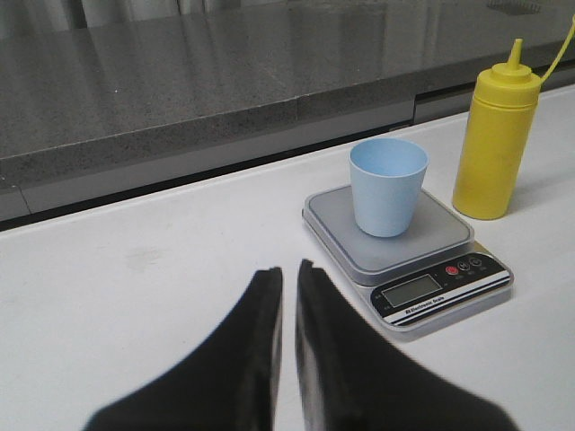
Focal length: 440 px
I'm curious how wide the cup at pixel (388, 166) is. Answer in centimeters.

Around 6.5 centimetres

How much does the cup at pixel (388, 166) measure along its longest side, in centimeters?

Around 10.0 centimetres

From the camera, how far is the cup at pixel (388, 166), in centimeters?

Around 45.9 centimetres

